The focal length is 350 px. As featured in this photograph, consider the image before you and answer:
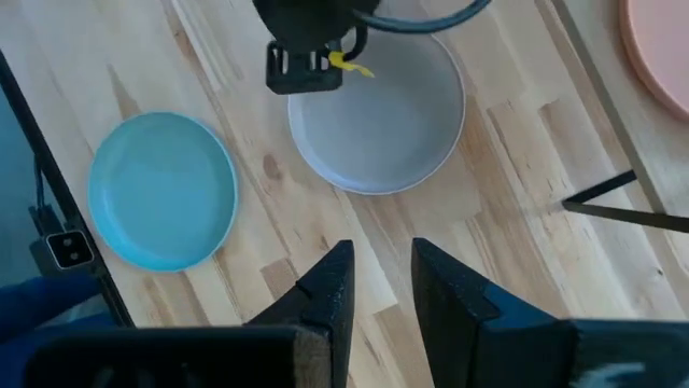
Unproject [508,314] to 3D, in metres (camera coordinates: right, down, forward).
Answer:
(0.028, 0.021, 0.062)

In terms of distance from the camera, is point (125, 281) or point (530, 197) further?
point (125, 281)

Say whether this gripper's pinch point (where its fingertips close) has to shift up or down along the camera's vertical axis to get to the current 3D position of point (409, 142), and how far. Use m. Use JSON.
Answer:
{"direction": "up", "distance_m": 0.076}

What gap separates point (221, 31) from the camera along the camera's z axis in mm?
403

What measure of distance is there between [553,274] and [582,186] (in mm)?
98

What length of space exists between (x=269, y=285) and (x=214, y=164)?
156 mm

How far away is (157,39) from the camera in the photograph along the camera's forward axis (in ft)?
1.35

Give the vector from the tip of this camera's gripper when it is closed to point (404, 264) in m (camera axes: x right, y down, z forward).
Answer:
(0.049, 0.060, 0.285)

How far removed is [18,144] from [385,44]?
0.47m

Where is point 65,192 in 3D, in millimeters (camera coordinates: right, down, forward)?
(-362, -3, 437)

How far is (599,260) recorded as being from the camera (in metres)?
0.37

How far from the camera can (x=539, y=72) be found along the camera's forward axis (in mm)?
366

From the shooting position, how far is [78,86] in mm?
428

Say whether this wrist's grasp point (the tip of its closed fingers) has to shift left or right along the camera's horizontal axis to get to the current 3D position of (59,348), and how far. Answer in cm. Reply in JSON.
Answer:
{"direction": "left", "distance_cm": 4.1}

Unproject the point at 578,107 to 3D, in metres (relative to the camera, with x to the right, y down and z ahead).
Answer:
(0.238, -0.092, 0.363)

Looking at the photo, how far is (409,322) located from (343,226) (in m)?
0.13

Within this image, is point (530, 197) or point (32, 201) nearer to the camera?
point (530, 197)

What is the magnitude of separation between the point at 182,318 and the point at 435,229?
326 mm

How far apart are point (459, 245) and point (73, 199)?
47.7 centimetres

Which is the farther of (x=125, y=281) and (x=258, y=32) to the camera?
(x=125, y=281)

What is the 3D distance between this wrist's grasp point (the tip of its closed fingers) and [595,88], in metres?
0.21

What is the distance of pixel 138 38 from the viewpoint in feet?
1.36

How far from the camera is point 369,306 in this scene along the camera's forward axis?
0.40 metres

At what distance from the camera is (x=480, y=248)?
1.258 feet

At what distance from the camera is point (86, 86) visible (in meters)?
0.43
